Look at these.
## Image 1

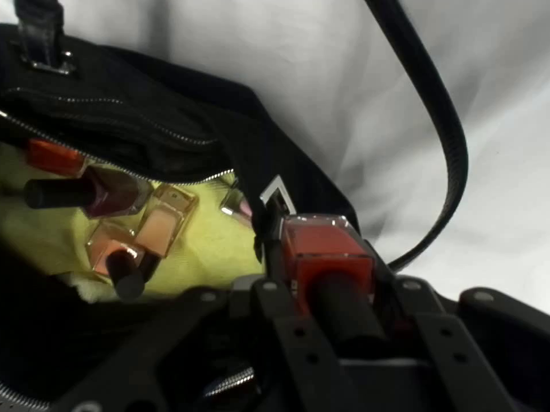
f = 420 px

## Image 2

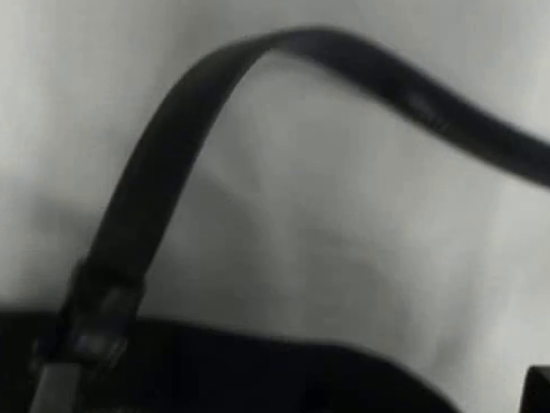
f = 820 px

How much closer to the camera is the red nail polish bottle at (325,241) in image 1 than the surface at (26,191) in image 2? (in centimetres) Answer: 13.0 cm.
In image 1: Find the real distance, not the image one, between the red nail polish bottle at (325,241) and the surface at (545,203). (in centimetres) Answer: 20.5 cm.
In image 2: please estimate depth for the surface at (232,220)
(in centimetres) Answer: 29.9 cm.
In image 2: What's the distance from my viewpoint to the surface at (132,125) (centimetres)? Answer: 28.5 cm.
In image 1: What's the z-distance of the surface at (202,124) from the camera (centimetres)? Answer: 21.2 cm.
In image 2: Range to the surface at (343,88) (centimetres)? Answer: 29.8 cm.
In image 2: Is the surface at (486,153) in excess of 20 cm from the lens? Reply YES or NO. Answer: YES.
